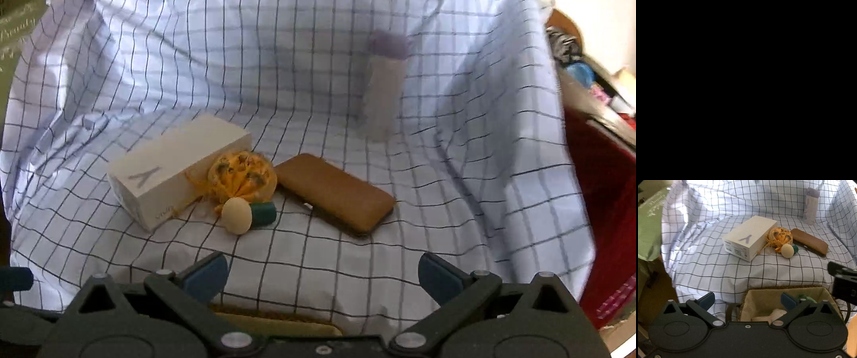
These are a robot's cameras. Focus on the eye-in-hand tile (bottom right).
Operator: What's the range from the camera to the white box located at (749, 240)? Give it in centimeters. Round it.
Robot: 25
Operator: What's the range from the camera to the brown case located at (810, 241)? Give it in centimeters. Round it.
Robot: 28
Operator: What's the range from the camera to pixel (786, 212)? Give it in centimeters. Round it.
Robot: 44
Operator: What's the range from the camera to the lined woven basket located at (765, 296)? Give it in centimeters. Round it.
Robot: 24
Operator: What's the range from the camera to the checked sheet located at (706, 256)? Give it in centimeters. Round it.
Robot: 30
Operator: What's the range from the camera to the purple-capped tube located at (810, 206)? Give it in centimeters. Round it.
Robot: 33
